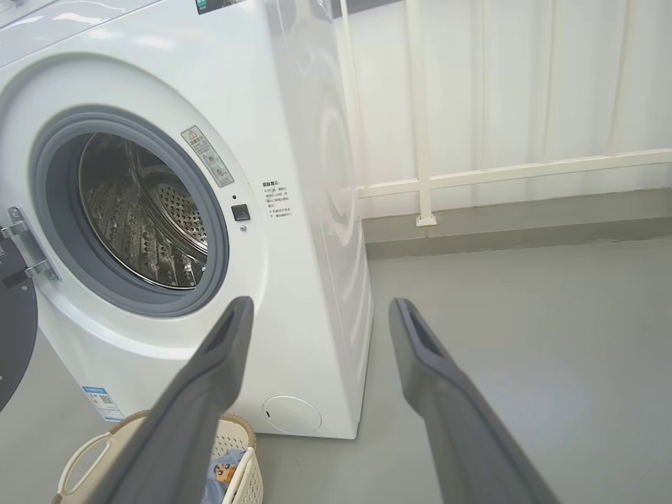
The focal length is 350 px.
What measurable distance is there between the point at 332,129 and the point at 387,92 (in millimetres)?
776

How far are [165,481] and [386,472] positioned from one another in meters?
0.625

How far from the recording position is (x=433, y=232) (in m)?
1.279

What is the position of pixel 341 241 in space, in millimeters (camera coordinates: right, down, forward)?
(8, -19, 608)

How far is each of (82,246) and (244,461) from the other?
1.512ft

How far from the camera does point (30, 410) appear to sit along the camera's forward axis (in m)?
0.831

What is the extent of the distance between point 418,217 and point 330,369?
941 mm

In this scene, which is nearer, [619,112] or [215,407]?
[215,407]

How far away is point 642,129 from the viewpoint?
1148 mm

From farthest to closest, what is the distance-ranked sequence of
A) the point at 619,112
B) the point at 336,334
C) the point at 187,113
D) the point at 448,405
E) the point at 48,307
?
the point at 619,112, the point at 48,307, the point at 336,334, the point at 187,113, the point at 448,405

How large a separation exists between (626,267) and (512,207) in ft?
1.430

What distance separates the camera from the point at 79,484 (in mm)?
478

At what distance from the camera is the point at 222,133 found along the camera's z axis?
0.404 metres

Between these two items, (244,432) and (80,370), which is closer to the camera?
(244,432)

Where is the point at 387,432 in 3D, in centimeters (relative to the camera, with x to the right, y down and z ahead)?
(9.6, 34.3, 63.7)

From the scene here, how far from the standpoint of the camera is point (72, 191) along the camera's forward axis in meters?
0.562

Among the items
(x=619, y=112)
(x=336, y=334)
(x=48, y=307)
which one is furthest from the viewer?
(x=619, y=112)

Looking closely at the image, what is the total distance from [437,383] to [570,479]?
0.637m

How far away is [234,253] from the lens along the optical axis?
49.4 cm

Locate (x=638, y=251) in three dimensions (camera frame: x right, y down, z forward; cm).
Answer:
(88.9, 0.0, 105.9)

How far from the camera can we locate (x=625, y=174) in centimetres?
128.0

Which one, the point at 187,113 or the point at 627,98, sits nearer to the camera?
the point at 187,113

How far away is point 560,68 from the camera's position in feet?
3.698
